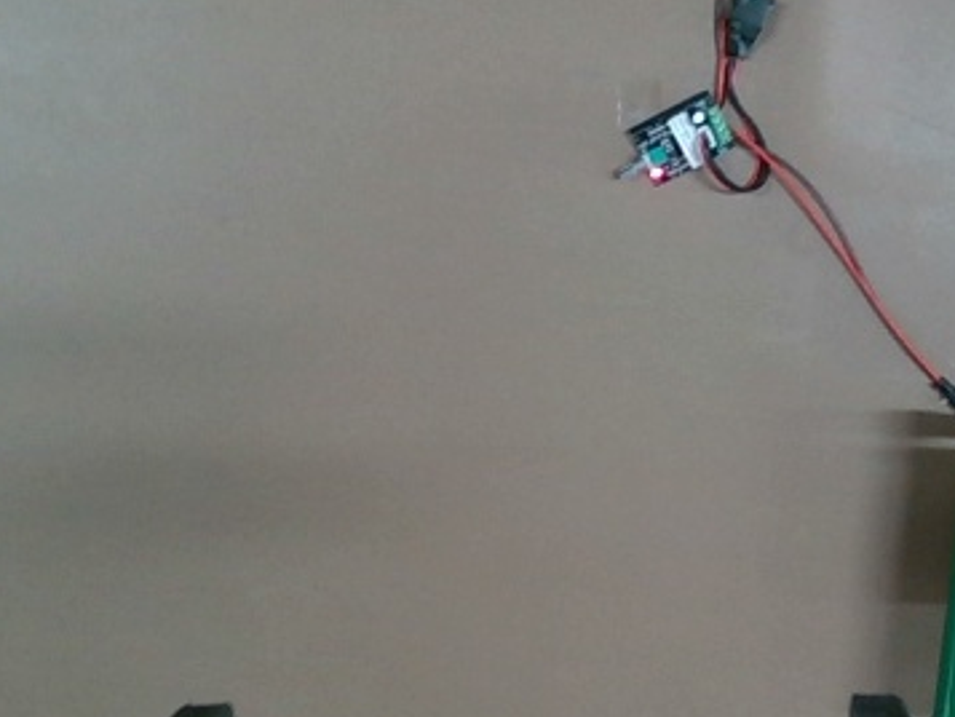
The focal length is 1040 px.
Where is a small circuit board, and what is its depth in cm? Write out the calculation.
Position in the image: (675, 143)
Endpoints: (621, 168), (724, 117)
Apparent size = √((724 − 621)² + (168 − 117)²) = 115 px
Physical size ≈ 6.3 cm
Depth = focal length × physical size / apparent size = 1040 × 6.3 / 115 = 57.0 cm
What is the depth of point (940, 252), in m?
0.597
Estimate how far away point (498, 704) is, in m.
0.613
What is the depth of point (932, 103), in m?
0.586
